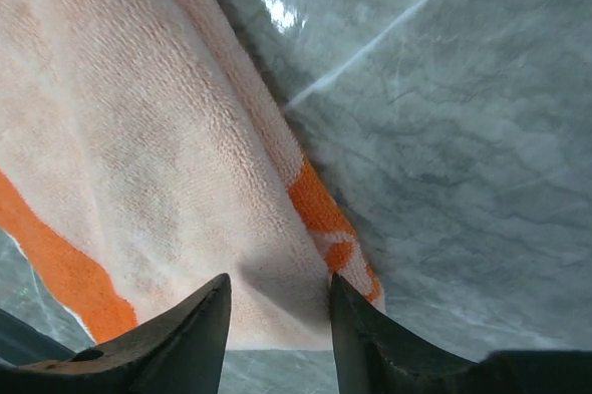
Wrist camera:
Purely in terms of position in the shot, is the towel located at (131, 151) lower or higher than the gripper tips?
higher
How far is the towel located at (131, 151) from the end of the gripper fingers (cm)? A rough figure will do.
7 cm
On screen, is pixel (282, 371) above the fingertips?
no
